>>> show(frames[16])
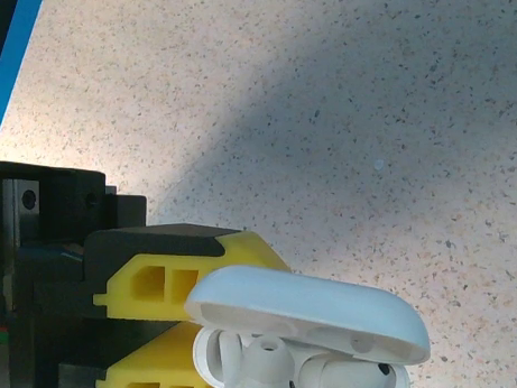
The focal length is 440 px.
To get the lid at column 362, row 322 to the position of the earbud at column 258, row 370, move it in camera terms 0.023 m left, 0.014 m down and 0.015 m forward.
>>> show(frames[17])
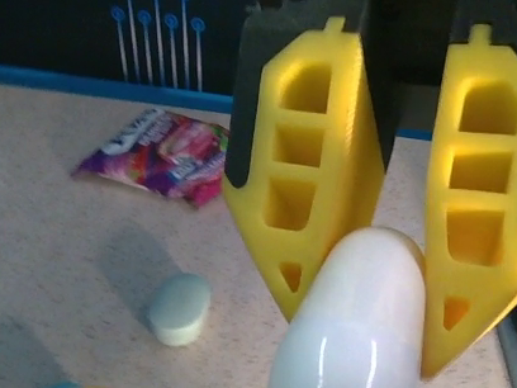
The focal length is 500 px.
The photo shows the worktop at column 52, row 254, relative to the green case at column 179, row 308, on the left.
